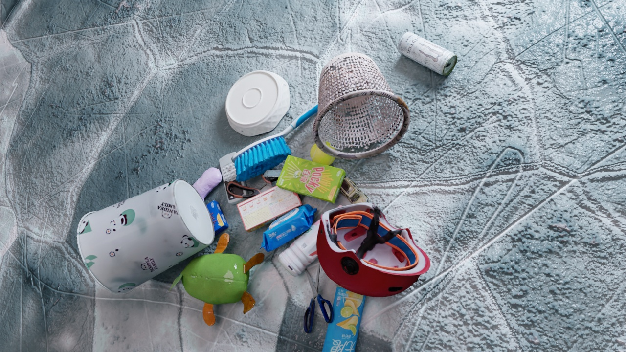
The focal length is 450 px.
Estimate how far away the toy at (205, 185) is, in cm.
125.3
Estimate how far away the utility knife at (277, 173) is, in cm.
114.0
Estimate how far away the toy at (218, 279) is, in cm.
111.1
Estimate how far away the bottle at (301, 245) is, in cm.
106.4
